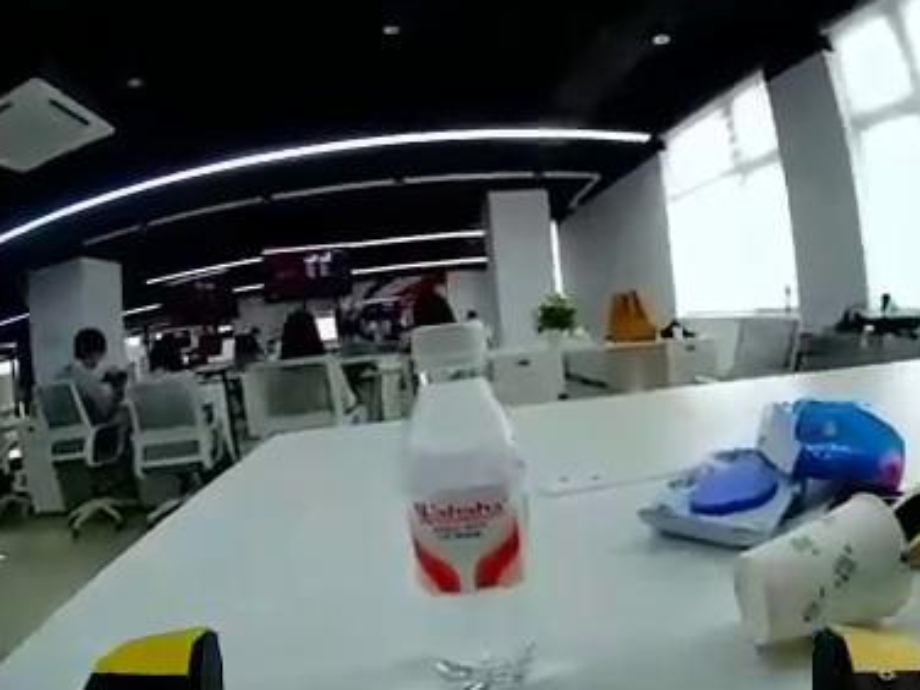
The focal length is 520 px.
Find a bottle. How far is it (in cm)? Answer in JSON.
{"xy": [466, 473], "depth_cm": 20.9}
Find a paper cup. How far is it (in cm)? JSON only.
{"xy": [835, 571], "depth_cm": 21.6}
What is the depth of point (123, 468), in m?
2.64
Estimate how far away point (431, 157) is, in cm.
477.3
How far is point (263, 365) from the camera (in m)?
2.47
